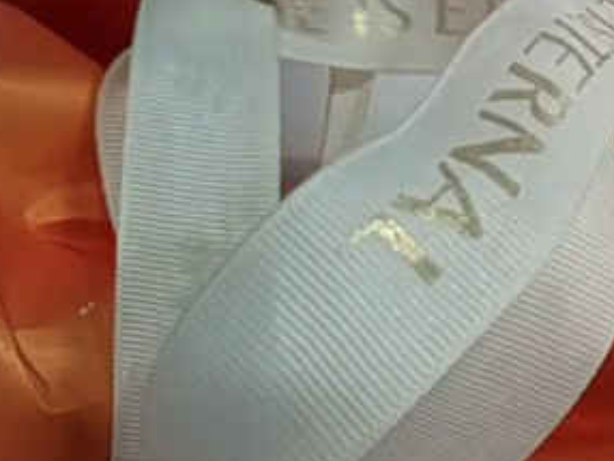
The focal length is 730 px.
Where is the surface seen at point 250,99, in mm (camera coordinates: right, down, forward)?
(-8, -20, 109)

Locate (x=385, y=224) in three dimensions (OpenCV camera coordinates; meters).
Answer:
(0.009, -0.001, 0.085)

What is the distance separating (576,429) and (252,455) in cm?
5.2

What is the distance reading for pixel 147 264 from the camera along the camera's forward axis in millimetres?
96

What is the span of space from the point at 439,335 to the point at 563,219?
0.02 meters

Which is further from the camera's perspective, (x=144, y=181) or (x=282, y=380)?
(x=144, y=181)

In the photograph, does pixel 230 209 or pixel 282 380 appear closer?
pixel 282 380

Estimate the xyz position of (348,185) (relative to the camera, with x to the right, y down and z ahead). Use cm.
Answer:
(0.5, -0.5, 8.8)

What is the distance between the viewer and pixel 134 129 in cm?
10.1

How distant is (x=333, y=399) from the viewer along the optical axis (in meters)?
0.08

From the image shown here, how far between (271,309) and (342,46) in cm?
5.9

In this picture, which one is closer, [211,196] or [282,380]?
[282,380]

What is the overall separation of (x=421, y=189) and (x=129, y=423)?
47 millimetres

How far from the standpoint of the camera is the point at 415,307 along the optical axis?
80 millimetres

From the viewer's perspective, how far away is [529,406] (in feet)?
0.31

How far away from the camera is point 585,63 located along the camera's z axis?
100 millimetres

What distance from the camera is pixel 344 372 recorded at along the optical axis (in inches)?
3.05

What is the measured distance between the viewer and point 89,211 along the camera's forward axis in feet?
0.37

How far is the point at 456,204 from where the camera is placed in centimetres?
8.6

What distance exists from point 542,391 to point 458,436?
1.3 centimetres
